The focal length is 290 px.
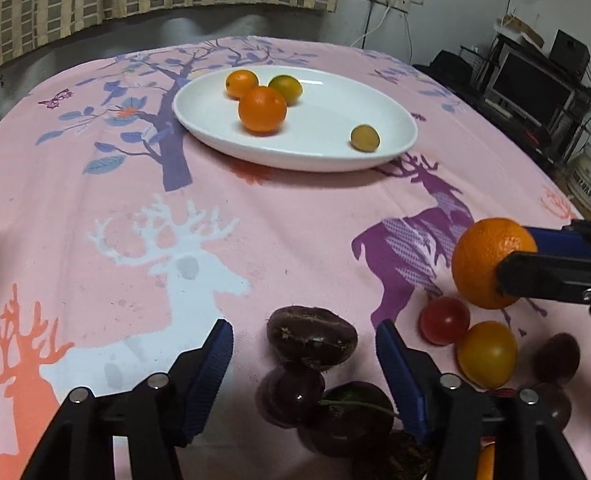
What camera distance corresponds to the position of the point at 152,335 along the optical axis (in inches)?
5.13

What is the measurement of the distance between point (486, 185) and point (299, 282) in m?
0.269

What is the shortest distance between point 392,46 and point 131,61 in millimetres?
1126

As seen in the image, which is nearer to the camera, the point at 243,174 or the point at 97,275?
the point at 97,275

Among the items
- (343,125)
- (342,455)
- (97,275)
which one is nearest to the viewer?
(342,455)

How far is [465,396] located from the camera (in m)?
0.060

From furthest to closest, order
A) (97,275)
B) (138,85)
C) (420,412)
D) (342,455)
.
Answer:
1. (138,85)
2. (97,275)
3. (342,455)
4. (420,412)

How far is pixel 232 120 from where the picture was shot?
0.276 meters

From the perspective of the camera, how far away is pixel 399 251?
0.192m

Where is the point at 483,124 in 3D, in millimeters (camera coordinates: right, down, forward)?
(345, -221, 418)

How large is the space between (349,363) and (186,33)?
109.8 cm

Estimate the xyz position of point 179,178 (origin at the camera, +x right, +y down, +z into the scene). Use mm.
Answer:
(-91, -49, 209)

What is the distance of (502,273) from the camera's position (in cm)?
9.1

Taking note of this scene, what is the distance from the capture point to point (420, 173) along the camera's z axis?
0.266 meters

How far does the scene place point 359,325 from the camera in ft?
0.500

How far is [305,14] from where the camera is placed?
33.80 inches

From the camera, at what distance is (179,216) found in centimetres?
18.5

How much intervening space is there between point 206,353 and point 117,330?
0.077m

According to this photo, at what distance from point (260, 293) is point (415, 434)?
11.2 centimetres

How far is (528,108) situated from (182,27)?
5.145ft

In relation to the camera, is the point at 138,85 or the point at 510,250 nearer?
the point at 510,250

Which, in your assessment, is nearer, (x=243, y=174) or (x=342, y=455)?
(x=342, y=455)

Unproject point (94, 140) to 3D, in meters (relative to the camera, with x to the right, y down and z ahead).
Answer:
(-0.212, -0.108, 0.234)
